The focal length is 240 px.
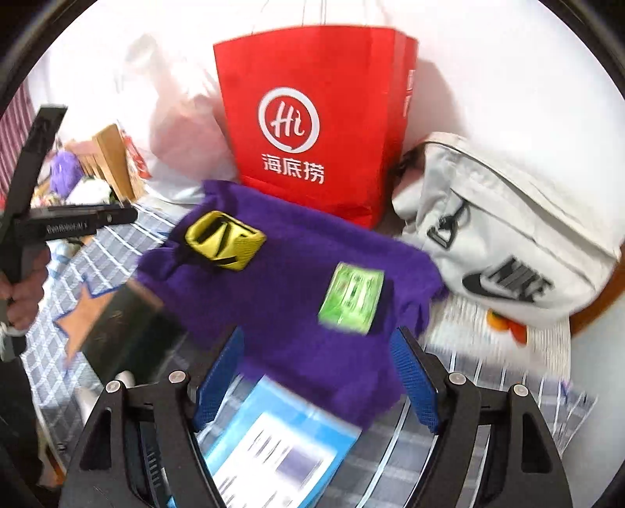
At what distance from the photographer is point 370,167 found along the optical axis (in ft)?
0.801

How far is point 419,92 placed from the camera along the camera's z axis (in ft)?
0.789

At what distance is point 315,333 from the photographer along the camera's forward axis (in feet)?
0.816

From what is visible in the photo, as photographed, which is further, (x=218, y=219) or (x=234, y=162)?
(x=234, y=162)

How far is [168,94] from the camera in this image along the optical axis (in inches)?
8.77

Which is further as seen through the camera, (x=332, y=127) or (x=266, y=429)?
(x=332, y=127)

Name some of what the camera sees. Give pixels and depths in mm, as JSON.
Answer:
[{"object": "red paper bag", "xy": [313, 117], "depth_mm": 226}, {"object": "purple cloth", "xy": [289, 281], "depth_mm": 288}]

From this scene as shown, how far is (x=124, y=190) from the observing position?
2.267 ft

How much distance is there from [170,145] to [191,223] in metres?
0.129

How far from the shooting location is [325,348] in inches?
9.38

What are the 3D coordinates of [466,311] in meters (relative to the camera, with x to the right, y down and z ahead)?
(0.194, 0.059, 0.267)

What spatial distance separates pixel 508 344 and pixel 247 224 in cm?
41.3

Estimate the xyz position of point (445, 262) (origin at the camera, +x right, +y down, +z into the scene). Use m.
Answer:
(0.151, -0.005, 0.256)

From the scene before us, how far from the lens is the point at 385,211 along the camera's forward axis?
34.2cm

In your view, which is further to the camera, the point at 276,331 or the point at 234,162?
the point at 234,162

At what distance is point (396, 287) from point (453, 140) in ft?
0.575

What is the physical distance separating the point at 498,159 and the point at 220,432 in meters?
0.395

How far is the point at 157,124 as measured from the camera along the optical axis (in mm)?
241
